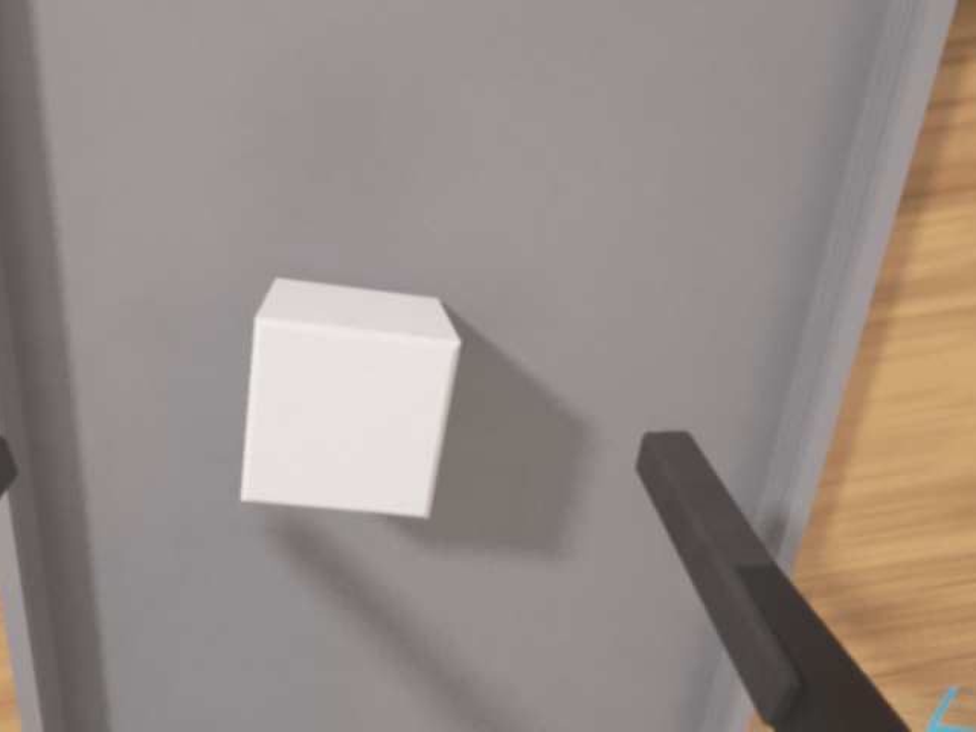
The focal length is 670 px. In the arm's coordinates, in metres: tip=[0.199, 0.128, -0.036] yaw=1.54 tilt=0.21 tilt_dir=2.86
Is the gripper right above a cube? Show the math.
Cube: at (348, 398)
Going straight down, the gripper lands at: (329, 431)
Offset right in the image ≈ 0.004 m
Offset up in the image ≈ 0.006 m
Image right, in the arm's axes = (cos(yaw), sin(yaw)) = (cos(1.54), sin(1.54)) = (0.031, 1.000)
Image up, in the arm's axes = (-sin(yaw), cos(yaw)) = (-1.000, 0.031)
Move = offset right * image right + offset up * image up = 0.004 * (0.031, 1.000) + 0.006 * (-1.000, 0.031) = (-0.006, 0.004) m
Goal = tip + move = (0.199, 0.128) + (-0.006, 0.004) = (0.193, 0.132) m
Length of the move = sqrt((-0.006)^2 + 0.004^2) = 0.007 m
Lined up (within 0.02 m)? 0.007 < 0.02, so yes
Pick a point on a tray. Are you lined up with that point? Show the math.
Tray: at (476, 185)
Going straight down, the gripper lands at: (329, 431)
Offset right in the image ≈ 0.031 m
Offset up in the image ≈ 0.039 m
Image right, in the arm's axes = (cos(yaw), sin(yaw)) = (cos(1.54), sin(1.54)) = (0.031, 1.000)
Image up, in the arm's axes = (-sin(yaw), cos(yaw)) = (-1.000, 0.031)
Move = offset right * image right + offset up * image up = 0.031 * (0.031, 1.000) + 0.039 * (-1.000, 0.031) = (-0.038, 0.032) m
Goal = tip + move = (0.199, 0.128) + (-0.038, 0.032) = (0.161, 0.160) m
Length of the move = sqrt((-0.038)^2 + 0.032^2) = 0.050 m
Lined up (within 0.02 m)? 0.050 >= 0.02, so no
